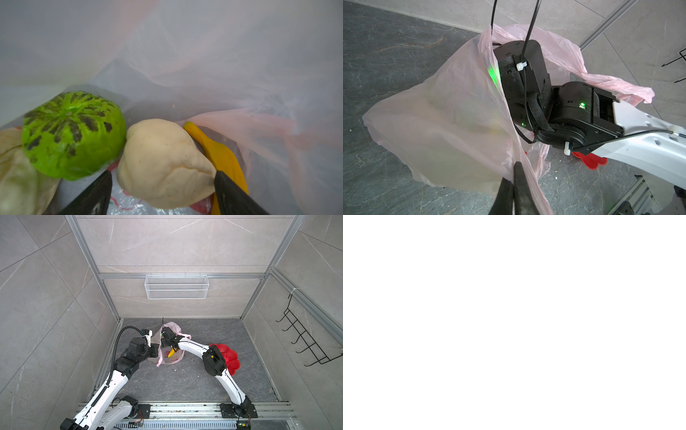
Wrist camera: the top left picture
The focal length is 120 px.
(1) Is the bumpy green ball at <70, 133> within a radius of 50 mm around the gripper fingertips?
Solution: Nope.
